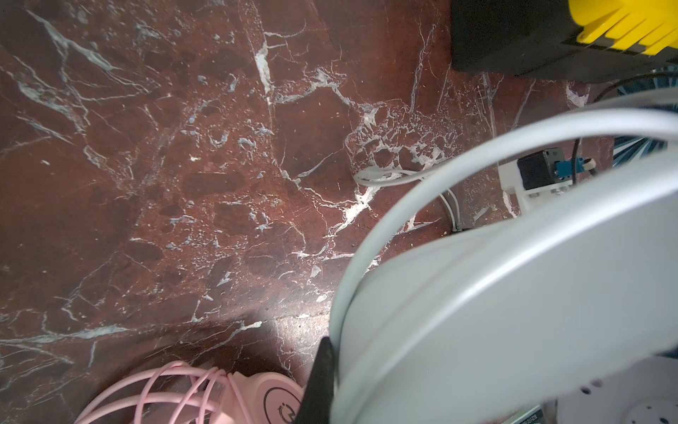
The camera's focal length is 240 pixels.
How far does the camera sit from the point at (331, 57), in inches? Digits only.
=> 10.0
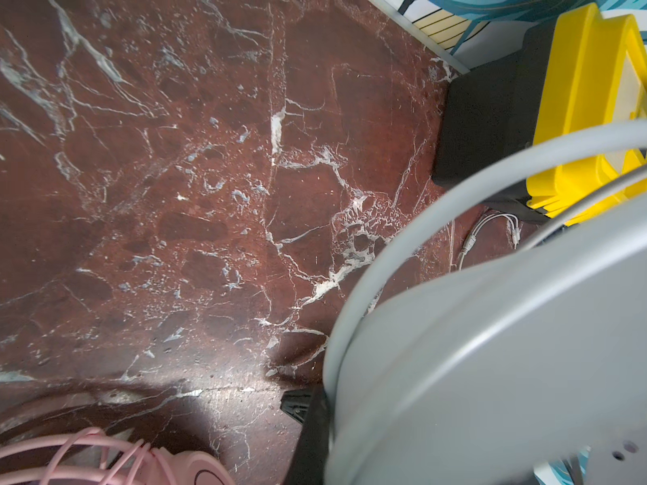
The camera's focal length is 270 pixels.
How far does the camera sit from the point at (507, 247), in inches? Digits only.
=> 21.1
